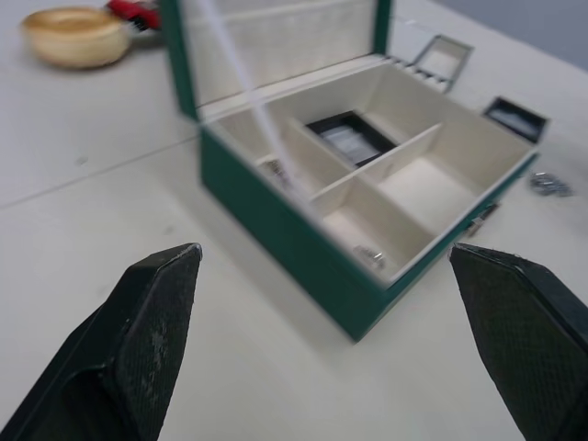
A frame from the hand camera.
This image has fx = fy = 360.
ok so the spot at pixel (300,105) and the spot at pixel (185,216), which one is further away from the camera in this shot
The spot at pixel (300,105).
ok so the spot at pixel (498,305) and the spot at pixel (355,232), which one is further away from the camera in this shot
The spot at pixel (355,232).
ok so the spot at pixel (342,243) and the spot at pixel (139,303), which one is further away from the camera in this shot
The spot at pixel (342,243).
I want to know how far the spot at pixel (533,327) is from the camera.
3 inches.
